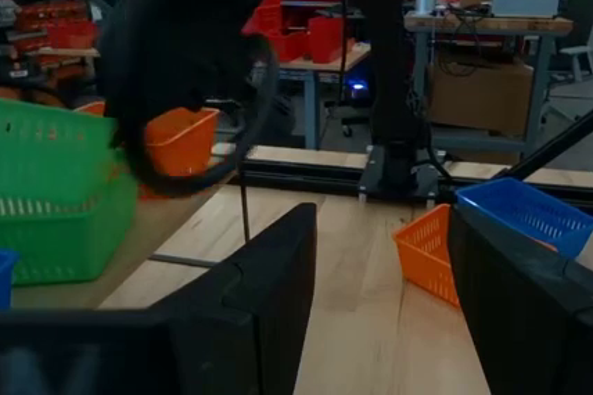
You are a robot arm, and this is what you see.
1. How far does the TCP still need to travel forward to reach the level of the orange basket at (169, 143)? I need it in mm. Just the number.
279
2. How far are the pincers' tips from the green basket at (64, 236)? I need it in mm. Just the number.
252
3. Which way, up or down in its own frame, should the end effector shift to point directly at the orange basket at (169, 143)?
down
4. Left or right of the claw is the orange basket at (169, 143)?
left
